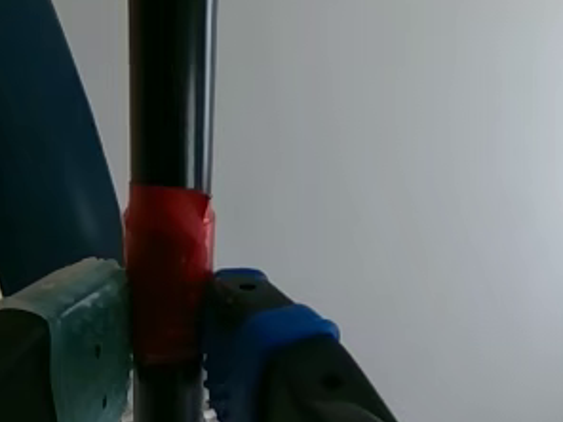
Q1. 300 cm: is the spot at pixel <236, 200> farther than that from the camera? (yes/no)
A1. No

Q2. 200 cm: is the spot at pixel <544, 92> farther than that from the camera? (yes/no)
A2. No

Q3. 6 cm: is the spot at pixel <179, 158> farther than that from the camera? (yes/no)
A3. Yes

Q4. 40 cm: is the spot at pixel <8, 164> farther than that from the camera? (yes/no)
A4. Yes

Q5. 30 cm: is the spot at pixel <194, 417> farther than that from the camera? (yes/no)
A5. No

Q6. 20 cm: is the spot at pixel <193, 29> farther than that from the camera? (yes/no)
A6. No

